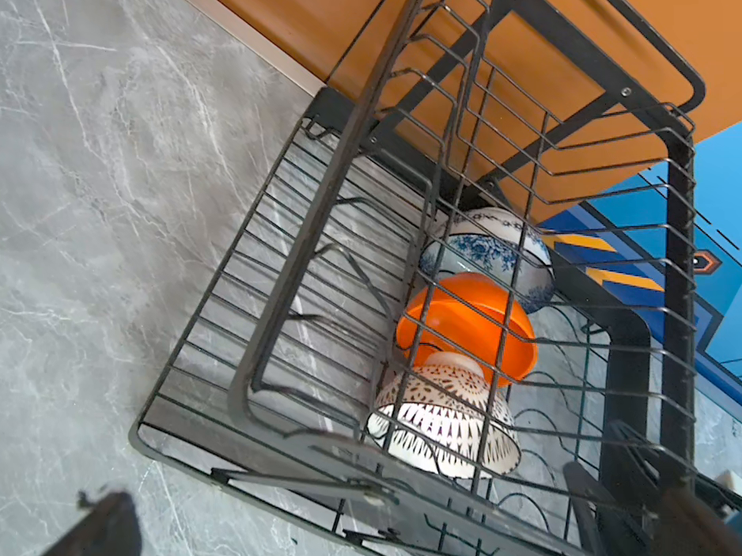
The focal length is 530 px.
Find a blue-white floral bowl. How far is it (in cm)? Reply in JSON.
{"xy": [486, 236], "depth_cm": 43.6}
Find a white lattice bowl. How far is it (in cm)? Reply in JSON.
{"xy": [444, 407], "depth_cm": 38.0}
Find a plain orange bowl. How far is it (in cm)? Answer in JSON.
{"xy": [464, 321], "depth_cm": 41.8}
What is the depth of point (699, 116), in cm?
43.6
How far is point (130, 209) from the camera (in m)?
0.396
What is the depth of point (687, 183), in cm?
33.3
